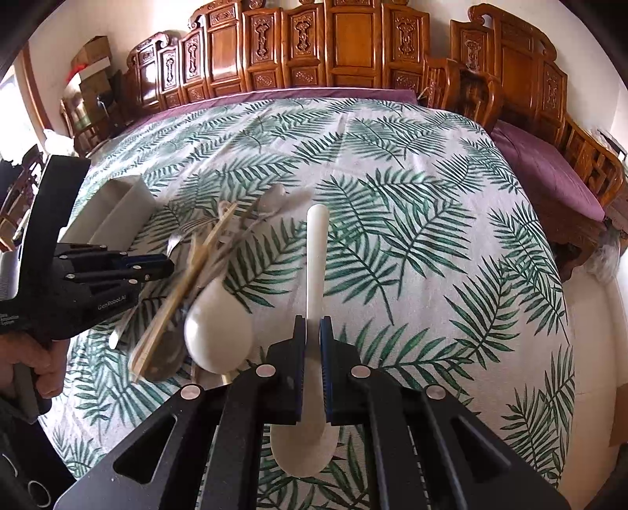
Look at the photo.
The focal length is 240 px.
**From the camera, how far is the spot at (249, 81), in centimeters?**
around 99.0 cm

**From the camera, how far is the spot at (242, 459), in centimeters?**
around 4.3 cm

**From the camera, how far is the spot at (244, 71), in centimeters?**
around 94.9 cm

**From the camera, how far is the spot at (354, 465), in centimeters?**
around 11.4 cm

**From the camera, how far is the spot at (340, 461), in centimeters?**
around 11.7 cm

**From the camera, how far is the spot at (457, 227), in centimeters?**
around 21.9 cm

